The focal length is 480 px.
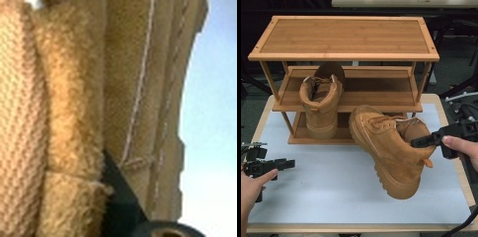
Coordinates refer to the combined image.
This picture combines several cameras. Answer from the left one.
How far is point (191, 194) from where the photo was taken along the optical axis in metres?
0.37

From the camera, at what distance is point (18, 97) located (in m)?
0.08

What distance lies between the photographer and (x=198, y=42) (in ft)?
1.28

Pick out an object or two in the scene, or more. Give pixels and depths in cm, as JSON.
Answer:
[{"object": "boot", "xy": [3, 141], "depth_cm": 7.8}]

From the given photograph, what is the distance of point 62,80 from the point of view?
0.08m

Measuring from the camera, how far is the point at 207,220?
366 millimetres

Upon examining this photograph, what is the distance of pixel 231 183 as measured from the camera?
1.193 ft

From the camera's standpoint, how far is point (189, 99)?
1.267 ft

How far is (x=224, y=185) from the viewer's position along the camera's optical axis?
36.5cm

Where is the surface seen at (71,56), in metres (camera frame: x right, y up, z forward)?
(-0.008, 0.010, 0.080)

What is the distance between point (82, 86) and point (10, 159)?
0.02 m

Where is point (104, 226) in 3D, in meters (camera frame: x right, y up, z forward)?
(-0.003, -0.019, 0.084)
